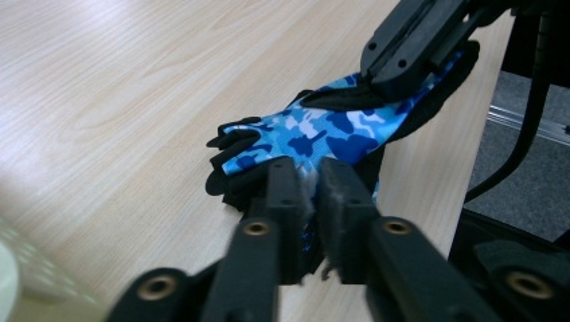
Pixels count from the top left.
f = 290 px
Pixel column 121, row 243 has a depth from the camera of 16.5 cm.
Between pixel column 186, row 215 and pixel column 285, row 54, the more distant from the lens is pixel column 285, row 54.
The camera sees pixel column 222, row 89 at a depth of 24.0 cm.
Weighing pixel column 326, row 294 against pixel column 362, row 130 for camera distance, the nearer is pixel column 362, row 130.
Pixel column 222, row 89 lies at a distance from pixel column 186, row 215 of about 11.3 cm.
In this image, the depth of pixel column 299, row 235 is roughly 7.5 cm.
